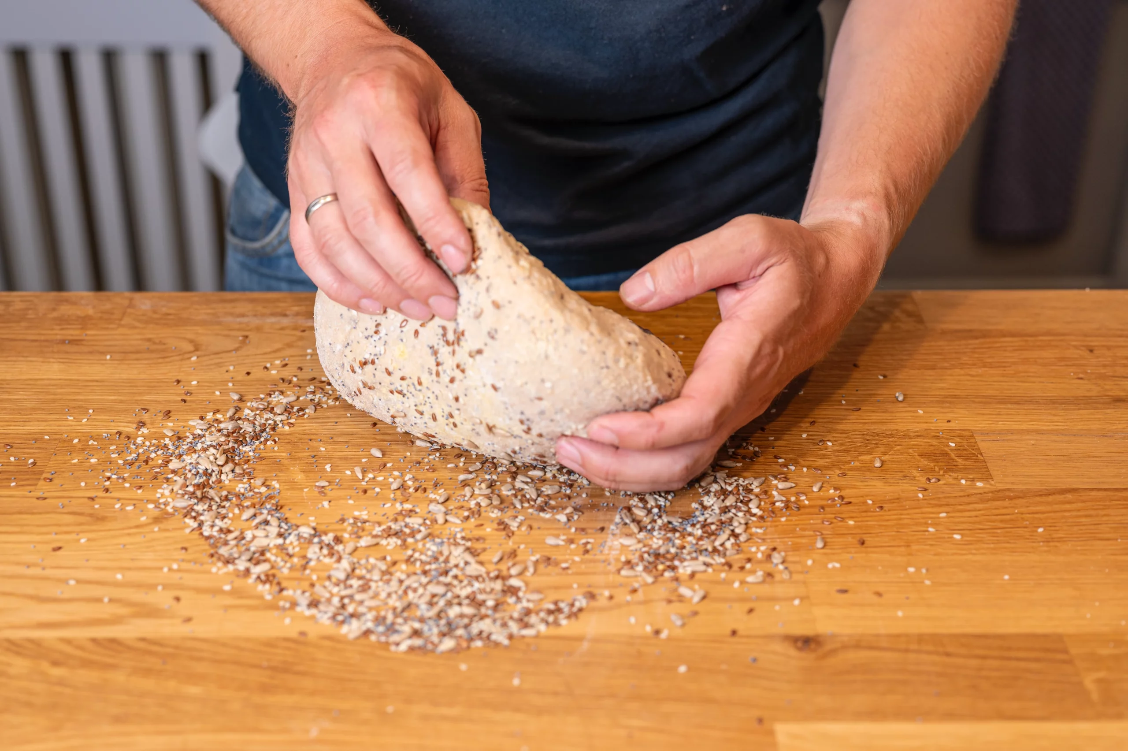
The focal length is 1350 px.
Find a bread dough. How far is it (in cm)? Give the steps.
Pixel: (496, 358)
Edges: (317, 347), (683, 368)
Size in the image = sqrt((683 - 317)**2 + (368 - 347)**2) = 367 px
True size ~ 19.0 cm
Distance from the camera = focal length * true size / size in the image = 1350 * 19.0 / 367 = 69.9 cm
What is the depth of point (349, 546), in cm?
70.1
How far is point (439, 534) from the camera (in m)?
0.712
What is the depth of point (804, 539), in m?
0.709
